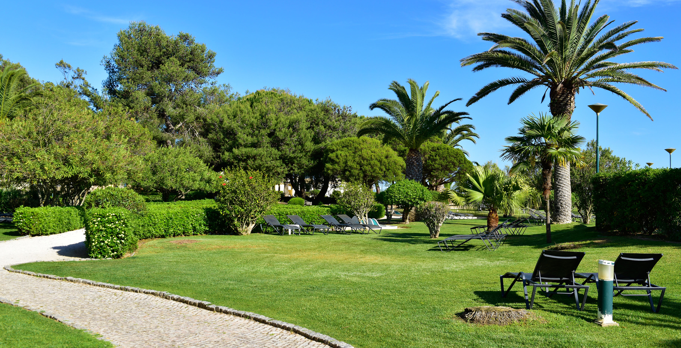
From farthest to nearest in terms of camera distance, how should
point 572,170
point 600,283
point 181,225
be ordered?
point 572,170 > point 181,225 > point 600,283

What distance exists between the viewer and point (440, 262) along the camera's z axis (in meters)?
9.99

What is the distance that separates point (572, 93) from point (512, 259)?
10.3 meters

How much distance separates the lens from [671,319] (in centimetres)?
503

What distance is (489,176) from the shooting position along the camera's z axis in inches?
565

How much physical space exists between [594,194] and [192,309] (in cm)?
1303

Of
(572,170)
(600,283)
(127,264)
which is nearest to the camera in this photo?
(600,283)

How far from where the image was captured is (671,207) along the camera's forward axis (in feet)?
35.0

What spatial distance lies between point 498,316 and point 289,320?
2478mm

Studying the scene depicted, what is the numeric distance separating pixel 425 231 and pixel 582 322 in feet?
48.7

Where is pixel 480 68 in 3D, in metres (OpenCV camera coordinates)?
(6.04, -4.57, 18.83)

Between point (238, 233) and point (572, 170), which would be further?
point (572, 170)

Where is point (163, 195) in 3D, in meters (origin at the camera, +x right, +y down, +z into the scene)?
(-11.86, 1.43, 29.23)

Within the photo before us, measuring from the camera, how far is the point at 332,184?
134 ft

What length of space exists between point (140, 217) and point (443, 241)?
10.1 metres

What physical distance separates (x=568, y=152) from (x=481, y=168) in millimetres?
2623

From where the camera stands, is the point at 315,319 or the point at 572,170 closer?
the point at 315,319

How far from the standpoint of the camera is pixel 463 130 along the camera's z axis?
94.5ft

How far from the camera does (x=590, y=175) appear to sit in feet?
76.6

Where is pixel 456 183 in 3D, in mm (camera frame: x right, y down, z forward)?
(4196, 350, 15789)

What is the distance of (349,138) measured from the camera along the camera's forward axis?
36.8 m

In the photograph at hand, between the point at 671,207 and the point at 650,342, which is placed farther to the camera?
the point at 671,207

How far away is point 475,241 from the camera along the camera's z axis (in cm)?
1438
